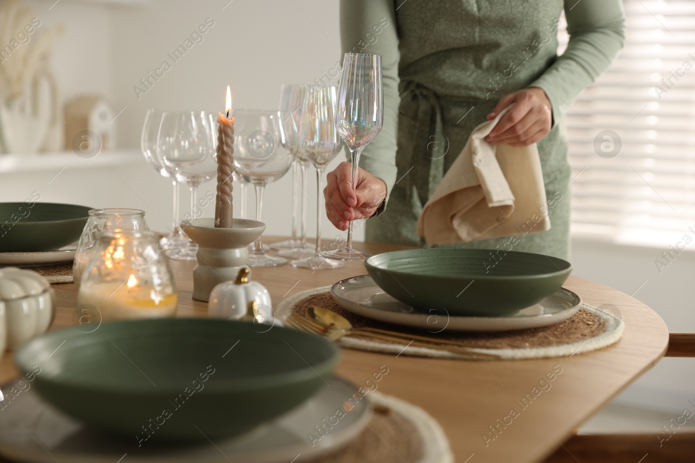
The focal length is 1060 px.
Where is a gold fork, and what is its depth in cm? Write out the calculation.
Location: (400, 341)
Endpoints: (286, 320), (496, 357)
Span in pixels = sqrt((496 - 286)^2 + (357 - 320)^2) = 213 px
True span: about 20.8 cm
Distance = focal length * true span / span in pixels = 1060 * 20.8 / 213 = 103.5 cm
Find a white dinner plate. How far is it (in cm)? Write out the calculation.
Location: (441, 320)
Endpoints: (333, 298), (573, 314)
Span in pixels = sqrt((573 - 333)^2 + (314 - 298)^2) = 241 px
True span: about 24.0 cm
Distance = focal length * true span / span in pixels = 1060 * 24.0 / 241 = 105.6 cm
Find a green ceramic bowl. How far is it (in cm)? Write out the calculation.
Location: (179, 376)
Endpoints: (23, 371), (332, 371)
Span in pixels = 332 - 23 = 309 px
True span: about 22.9 cm
Distance = focal length * true span / span in pixels = 1060 * 22.9 / 309 = 78.6 cm
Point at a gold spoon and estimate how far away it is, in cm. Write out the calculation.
Location: (348, 329)
Endpoints: (306, 313), (493, 355)
Span in pixels = sqrt((493 - 306)^2 + (355 - 313)^2) = 192 px
True span: about 18.8 cm
Distance = focal length * true span / span in pixels = 1060 * 18.8 / 192 = 103.8 cm
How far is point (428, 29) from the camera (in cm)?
173.9
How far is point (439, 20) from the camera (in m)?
1.732
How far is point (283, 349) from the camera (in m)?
0.825
